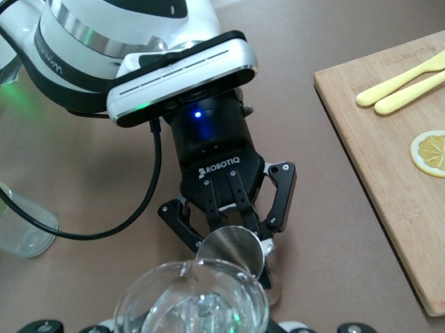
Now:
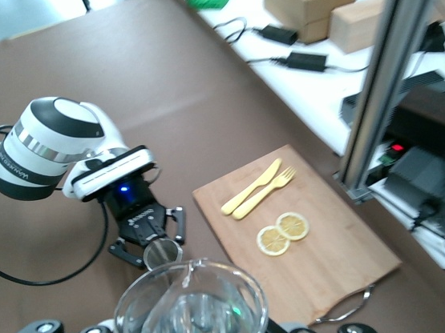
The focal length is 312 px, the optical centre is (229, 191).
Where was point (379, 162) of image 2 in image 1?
out of view
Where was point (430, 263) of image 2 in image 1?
out of view
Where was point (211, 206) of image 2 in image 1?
[340, 93]
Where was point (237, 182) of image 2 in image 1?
[389, 65]
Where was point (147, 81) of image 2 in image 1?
out of view
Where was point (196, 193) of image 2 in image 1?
[320, 75]
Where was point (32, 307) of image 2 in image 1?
[95, 183]
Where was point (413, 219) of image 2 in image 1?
out of view
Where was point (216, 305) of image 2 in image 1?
moved
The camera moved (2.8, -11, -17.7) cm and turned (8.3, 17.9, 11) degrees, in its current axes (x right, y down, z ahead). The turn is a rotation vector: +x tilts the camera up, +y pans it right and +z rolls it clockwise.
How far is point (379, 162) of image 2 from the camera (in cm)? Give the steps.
Same point in image 1: out of view, so can't triangulate
Estimated depth ≈ 65.8 cm
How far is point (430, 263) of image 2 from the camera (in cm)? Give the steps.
Same point in image 1: out of view, so can't triangulate
Estimated depth ≈ 52.2 cm
